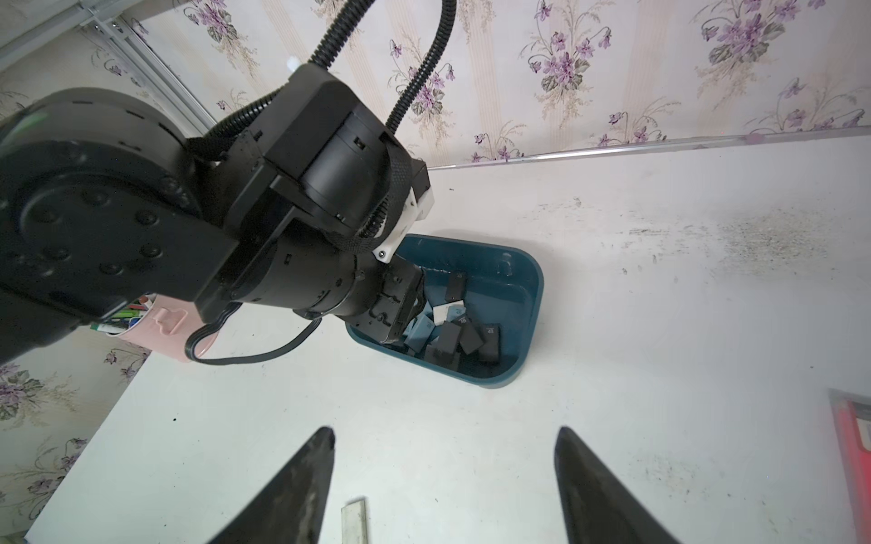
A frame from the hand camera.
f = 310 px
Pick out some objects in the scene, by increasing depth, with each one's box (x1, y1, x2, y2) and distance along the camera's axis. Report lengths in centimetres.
black block: [432, 322, 462, 355]; 37.8 cm
black block: [478, 324, 500, 363]; 37.9 cm
black block: [452, 314, 484, 355]; 38.1 cm
black block: [424, 344, 460, 371]; 38.2 cm
teal plastic bin: [347, 235, 544, 388]; 43.2 cm
black block: [445, 271, 467, 303]; 44.1 cm
pink plastic container: [113, 295, 217, 361]; 48.9 cm

